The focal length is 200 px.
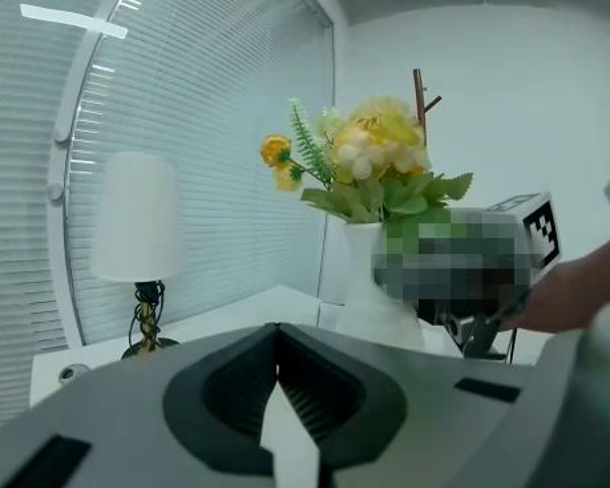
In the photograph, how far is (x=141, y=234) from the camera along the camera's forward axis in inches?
7.75

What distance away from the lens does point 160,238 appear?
21.8 centimetres

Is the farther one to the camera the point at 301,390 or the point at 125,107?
the point at 125,107

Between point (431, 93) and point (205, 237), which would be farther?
point (431, 93)

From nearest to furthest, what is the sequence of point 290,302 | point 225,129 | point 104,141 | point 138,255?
point 138,255 < point 104,141 < point 225,129 < point 290,302

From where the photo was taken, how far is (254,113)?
56.6 cm

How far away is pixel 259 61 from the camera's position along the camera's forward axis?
0.53m

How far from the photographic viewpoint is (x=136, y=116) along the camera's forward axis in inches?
11.26

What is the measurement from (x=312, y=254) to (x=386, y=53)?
1240 millimetres

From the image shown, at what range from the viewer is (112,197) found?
17.3 cm

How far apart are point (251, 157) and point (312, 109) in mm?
495

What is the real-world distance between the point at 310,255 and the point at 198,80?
2.825 feet

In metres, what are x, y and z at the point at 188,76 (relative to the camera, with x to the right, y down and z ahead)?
(-0.288, -0.429, 0.354)

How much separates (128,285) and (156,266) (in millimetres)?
252

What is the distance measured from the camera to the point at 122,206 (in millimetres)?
179

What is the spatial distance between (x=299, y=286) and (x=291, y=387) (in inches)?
35.03

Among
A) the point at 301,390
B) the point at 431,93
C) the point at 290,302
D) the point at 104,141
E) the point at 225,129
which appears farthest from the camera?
the point at 431,93

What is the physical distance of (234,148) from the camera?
532 millimetres

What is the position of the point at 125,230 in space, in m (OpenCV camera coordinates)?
(-0.213, -0.011, 0.183)

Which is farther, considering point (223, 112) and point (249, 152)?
point (249, 152)

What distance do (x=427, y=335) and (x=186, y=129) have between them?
0.84 m

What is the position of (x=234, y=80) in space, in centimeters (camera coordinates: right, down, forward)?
(-20.2, -50.3, 47.2)

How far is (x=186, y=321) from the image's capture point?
46.6 centimetres
